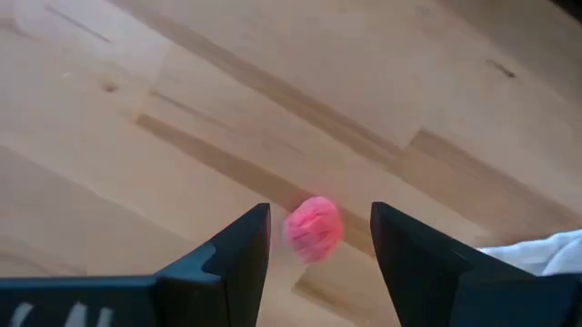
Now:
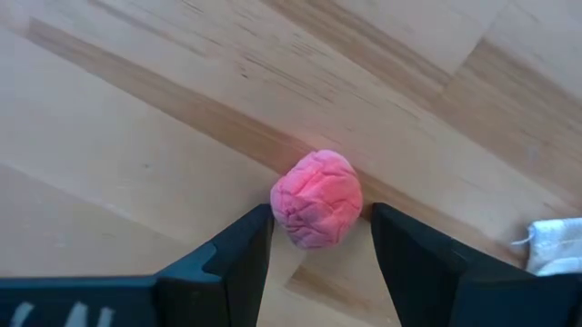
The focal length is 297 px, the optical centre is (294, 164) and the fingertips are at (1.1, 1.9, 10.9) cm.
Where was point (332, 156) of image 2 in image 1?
[323, 202]
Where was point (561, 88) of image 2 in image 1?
[480, 159]
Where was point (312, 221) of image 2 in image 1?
[310, 244]
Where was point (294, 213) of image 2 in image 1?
[298, 239]
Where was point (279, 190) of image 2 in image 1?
[288, 223]
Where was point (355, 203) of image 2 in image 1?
[339, 234]
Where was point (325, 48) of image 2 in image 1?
[319, 132]
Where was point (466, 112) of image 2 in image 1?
[415, 173]
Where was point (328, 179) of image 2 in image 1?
[320, 217]
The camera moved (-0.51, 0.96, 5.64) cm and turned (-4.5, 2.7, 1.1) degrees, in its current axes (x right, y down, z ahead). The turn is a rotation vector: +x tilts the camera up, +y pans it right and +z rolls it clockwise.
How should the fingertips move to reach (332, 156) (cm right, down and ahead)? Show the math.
In image 1: (323, 202)
Lens distortion: small
Corrected for the turn = (323, 202) rotated by (4.5, -2.7, -1.1) degrees = (309, 178)
Shift in x = 309 - 332 = -23 px
Pixels from centre = 309 - 294 = 15 px
Depth = (focal length * move right - pixels from centre * move ahead) / shift = (297 * (-0.51) - 15 * 5.64) / (-23) = (-151.47 - 84.6) / (-23) = -236.07 / (-23) = 10.3 cm
Right of the camera = (x - centre x) * depth / focal length = (332 - 294) * 10.3 / 297 = 1.3 cm
Down from the camera = (y - centre y) * depth / focal length = (156 - 164) * 10.3 / 297 = -0.3 cm
From the fingertips = (right, down, depth) - fingertips = (1.3, -0.3, 10.3) - (1.1, 1.9, 10.9) = (0.2, -2.2, -0.6) cm
If I closed now, would that point be between the fingertips? no
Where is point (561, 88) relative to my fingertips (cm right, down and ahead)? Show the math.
In image 1: (480, 159)
Lens distortion: small
Corrected for the turn = (480, 159) rotated by (4.5, -2.7, -1.1) degrees = (462, 133)
Shift in x = 462 - 561 = -99 px
Pixels from centre = 462 - 294 = 168 px
Depth = (focal length * move right - pixels from centre * move ahead) / shift = (297 * (-0.51) - 168 * 5.64) / (-99) = (-151.47 - 947.52) / (-99) = -1098.99 / (-99) = 11.1 cm
Right of the camera = (x - centre x) * depth / focal length = (561 - 294) * 11.1 / 297 = 10.0 cm
Down from the camera = (y - centre y) * depth / focal length = (88 - 164) * 11.1 / 297 = -2.8 cm
From the fingertips = (right, down, depth) - fingertips = (10.0, -2.8, 11.1) - (1.1, 1.9, 10.9) = (8.9, -4.7, 0.2) cm
If I closed now, would that point be between the fingertips? no
